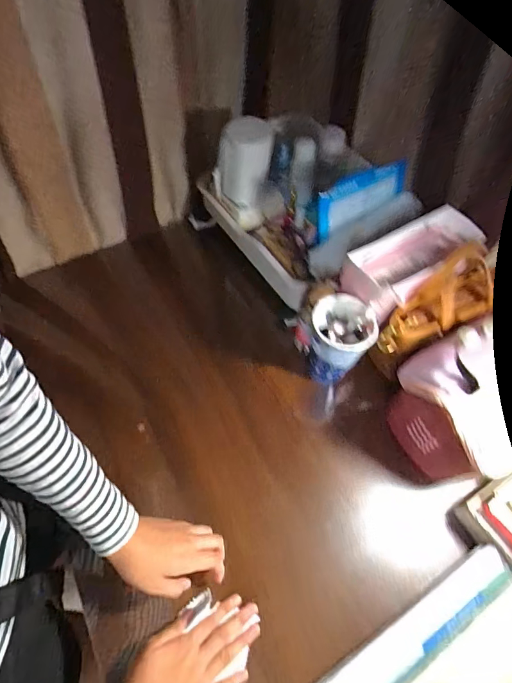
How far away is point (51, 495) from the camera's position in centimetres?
36.9

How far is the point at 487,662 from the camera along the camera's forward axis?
1.243 ft

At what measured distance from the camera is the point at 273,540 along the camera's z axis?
0.574 metres

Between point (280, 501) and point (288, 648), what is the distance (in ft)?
0.600

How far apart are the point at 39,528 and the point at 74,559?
2.75 inches

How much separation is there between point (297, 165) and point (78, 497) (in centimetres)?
60.1

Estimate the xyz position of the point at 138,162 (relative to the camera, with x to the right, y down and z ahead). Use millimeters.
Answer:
(-269, -411, 846)

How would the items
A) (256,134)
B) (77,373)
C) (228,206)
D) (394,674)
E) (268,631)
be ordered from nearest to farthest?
(394,674) < (268,631) < (256,134) < (228,206) < (77,373)

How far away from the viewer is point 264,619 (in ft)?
1.674

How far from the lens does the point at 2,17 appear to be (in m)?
0.478

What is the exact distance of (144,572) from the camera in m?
0.421

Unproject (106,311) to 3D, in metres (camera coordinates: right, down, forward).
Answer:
(-0.358, -0.072, 0.886)

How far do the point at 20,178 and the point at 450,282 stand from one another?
2.417ft

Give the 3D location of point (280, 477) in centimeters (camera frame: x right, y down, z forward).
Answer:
(4.0, 22.5, 61.3)

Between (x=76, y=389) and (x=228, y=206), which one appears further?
(x=76, y=389)

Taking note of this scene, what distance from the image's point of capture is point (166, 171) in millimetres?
830

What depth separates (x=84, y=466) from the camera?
0.393 m

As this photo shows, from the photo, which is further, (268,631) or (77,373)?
(77,373)

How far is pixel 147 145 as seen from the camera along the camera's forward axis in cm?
80.6

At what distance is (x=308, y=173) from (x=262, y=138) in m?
0.124

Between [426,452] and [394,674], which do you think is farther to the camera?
[426,452]

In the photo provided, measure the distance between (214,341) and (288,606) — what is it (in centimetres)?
57.9

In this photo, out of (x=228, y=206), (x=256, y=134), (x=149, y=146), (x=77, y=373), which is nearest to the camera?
(x=256, y=134)
